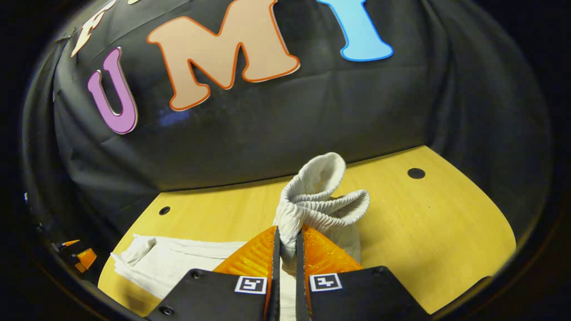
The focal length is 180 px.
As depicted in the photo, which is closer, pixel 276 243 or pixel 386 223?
pixel 276 243

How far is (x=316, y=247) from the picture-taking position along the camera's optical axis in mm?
106

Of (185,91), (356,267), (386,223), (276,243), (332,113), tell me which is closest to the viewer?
(356,267)

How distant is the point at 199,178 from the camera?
2.028 ft

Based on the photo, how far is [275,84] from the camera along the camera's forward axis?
0.478m

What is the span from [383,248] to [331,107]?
0.456m

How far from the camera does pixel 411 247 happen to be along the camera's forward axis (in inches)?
9.16

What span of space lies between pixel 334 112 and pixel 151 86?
0.586 meters

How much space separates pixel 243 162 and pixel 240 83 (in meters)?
0.290

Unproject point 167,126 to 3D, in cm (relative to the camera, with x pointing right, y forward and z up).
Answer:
(-37.9, 47.8, 11.8)

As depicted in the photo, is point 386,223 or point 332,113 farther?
point 332,113

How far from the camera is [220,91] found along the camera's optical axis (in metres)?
0.465

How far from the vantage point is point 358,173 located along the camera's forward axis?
52.7cm

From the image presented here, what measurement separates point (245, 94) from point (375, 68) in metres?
0.422

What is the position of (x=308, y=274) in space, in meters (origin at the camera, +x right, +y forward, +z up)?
(0.012, 0.075, -0.067)

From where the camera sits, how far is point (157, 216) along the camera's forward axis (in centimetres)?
52.3

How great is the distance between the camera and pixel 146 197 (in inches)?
24.47

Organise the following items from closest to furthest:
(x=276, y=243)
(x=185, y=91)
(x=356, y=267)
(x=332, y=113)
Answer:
(x=356, y=267)
(x=276, y=243)
(x=185, y=91)
(x=332, y=113)

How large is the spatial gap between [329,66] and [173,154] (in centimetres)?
60.6

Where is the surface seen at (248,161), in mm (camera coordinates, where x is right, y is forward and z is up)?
(-125, 596, -3)

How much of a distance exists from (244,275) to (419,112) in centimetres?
75.0

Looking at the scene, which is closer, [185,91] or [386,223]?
[386,223]

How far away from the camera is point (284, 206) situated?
142 mm
